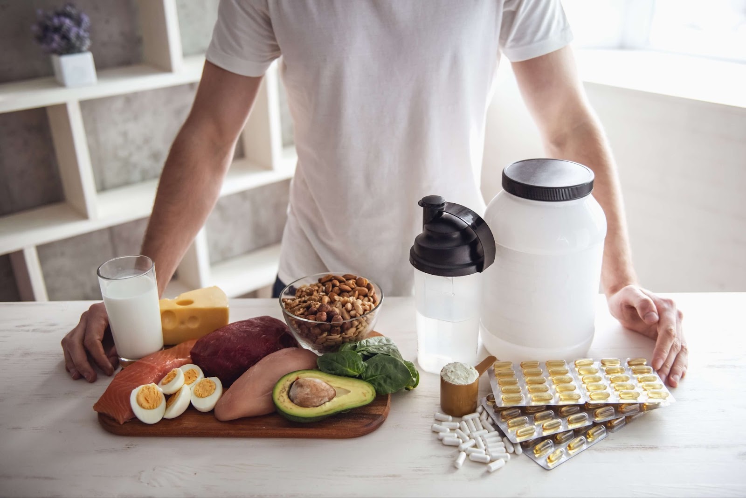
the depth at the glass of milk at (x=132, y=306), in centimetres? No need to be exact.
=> From the viewpoint of this photo, the glass of milk at (x=132, y=306) is 119 cm away.
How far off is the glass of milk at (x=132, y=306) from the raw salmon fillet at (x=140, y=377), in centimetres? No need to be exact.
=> A string stretched from the raw salmon fillet at (x=140, y=377) to the glass of milk at (x=132, y=306) would measure 9 cm.
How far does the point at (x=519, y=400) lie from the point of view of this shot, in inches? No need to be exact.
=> The camera sees the point at (x=519, y=400) at a depth of 44 in.
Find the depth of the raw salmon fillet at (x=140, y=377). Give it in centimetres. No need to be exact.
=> Looking through the camera, the raw salmon fillet at (x=140, y=377) is about 115 cm away.
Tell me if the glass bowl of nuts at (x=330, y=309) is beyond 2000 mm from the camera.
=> No.
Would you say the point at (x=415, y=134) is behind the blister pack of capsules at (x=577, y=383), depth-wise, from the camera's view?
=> Yes.
